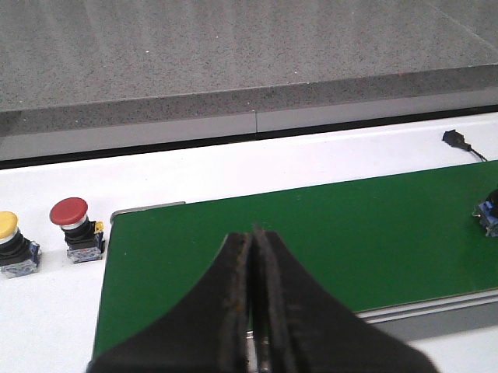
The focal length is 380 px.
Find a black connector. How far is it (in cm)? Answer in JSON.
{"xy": [454, 140], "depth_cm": 56.3}
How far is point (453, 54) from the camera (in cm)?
58.5
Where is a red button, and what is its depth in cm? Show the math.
Position in the image: (71, 217)
Edges: (50, 211), (86, 211)
Span in the image = 86 - 50 = 36 px
Real span ≈ 3.7 cm
Distance from the camera = focal length * real span / span in the image = 380 * 3.7 / 36 = 39.1 cm
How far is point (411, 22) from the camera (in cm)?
68.5
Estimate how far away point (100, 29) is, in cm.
72.3
